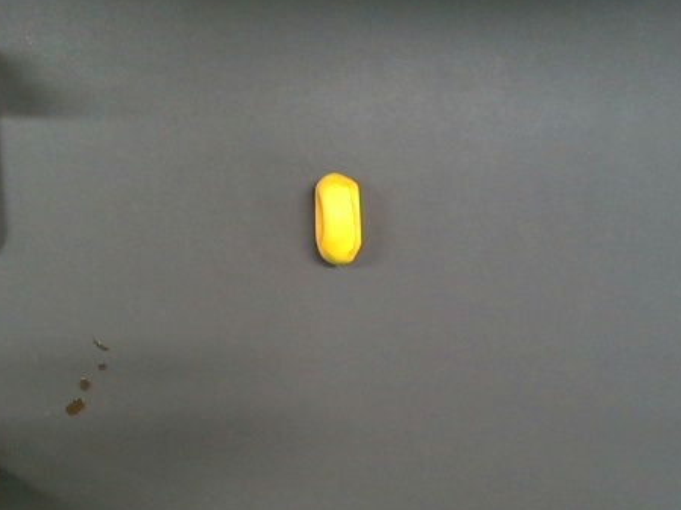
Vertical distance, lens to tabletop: 58.0 centimetres
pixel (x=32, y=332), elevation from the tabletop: 0.0 centimetres
